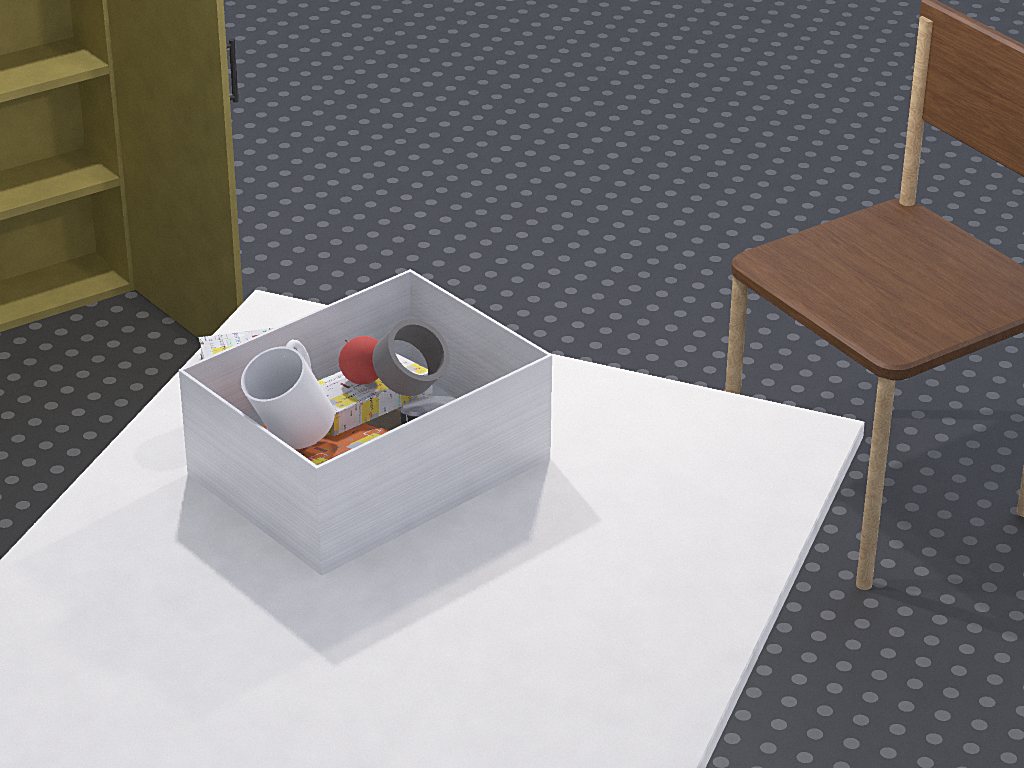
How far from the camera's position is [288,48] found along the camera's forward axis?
583.4 cm

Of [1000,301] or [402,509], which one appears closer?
[402,509]

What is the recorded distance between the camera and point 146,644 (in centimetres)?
292.6

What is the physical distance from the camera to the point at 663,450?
3284 millimetres

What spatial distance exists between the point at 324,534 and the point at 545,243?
210.5 centimetres

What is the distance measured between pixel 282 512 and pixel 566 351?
168.3cm

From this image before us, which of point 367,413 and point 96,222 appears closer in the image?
point 367,413

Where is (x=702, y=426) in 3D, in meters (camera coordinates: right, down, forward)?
(0.270, 0.060, 3.334)

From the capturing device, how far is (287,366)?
310.9 centimetres

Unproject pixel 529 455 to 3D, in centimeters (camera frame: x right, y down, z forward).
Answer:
(2.4, 9.8, 323.2)

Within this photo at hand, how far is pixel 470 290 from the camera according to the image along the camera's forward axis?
4.872 meters

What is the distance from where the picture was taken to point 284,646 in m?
2.925

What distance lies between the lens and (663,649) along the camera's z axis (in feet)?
9.594

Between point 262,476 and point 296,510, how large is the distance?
0.241 feet

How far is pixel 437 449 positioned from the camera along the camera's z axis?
309.4 centimetres

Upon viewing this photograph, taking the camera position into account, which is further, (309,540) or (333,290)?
(333,290)

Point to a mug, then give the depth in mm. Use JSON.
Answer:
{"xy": [288, 395], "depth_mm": 3029}

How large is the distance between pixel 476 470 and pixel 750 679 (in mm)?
890
